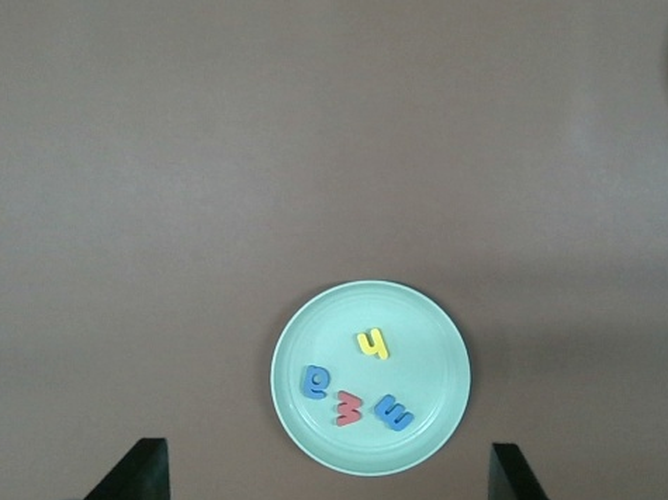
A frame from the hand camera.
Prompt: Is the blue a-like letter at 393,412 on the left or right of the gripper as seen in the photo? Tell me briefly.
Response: Right for the blue a-like letter at 393,412.

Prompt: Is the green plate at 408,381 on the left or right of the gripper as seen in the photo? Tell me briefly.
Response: Right for the green plate at 408,381.

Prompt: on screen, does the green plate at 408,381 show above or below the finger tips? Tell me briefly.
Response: In the photo, the green plate at 408,381 is above the finger tips.

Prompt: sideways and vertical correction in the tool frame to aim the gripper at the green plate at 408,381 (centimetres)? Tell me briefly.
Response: Move 5.6 cm right and 9.5 cm down.

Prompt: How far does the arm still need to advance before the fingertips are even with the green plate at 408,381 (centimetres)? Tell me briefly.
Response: Close to 39.8 cm.

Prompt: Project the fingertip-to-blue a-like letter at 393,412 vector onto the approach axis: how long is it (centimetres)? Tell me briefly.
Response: 38.8 cm ahead.

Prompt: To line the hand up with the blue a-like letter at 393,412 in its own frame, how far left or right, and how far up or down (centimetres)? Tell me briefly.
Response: It's 3.9 cm right and 12.5 cm down.

